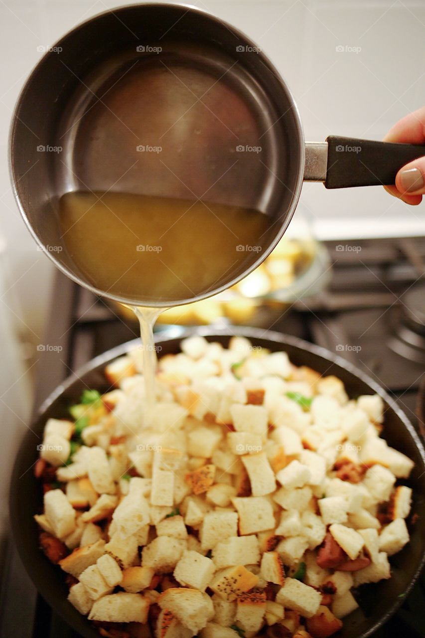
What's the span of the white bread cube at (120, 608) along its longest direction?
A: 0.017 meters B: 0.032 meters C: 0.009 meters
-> B
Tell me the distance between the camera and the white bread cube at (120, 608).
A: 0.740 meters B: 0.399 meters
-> B
